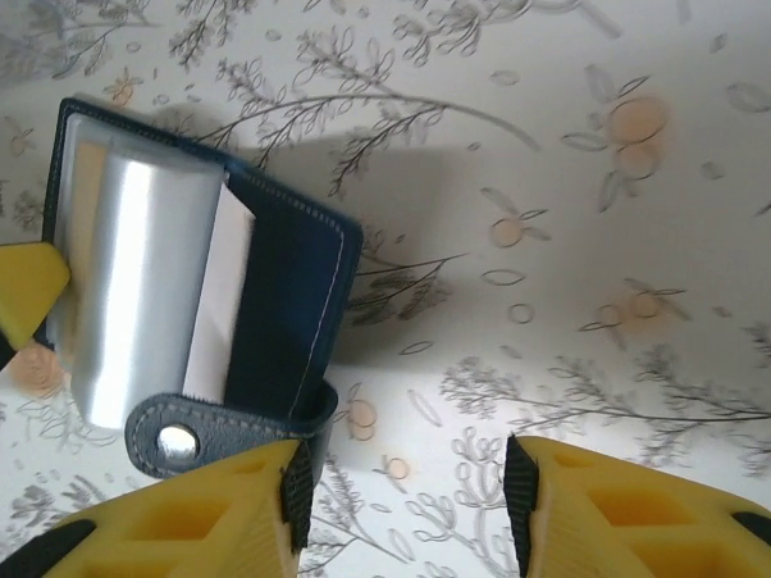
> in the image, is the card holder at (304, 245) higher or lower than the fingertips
higher
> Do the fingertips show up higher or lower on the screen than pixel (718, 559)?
higher
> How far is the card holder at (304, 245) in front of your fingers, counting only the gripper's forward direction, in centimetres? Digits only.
5.9
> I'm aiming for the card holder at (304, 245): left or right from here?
left
